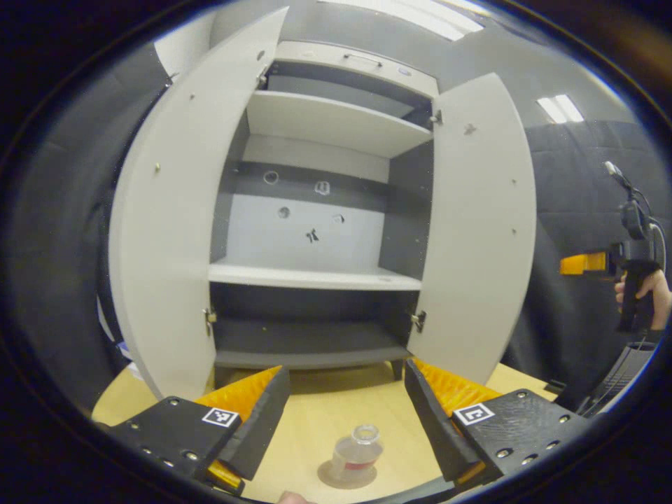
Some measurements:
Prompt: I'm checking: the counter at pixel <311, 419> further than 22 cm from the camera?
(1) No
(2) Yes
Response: 2

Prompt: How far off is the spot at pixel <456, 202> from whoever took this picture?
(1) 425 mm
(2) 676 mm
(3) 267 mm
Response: 1

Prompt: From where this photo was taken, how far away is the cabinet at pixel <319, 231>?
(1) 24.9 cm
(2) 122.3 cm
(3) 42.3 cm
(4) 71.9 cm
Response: 4

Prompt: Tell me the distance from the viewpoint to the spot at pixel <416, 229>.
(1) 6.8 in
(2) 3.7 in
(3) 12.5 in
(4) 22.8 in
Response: 4

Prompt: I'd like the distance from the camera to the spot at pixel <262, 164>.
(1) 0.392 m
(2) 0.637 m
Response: 2

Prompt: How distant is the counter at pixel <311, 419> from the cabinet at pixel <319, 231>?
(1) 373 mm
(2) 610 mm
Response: 2

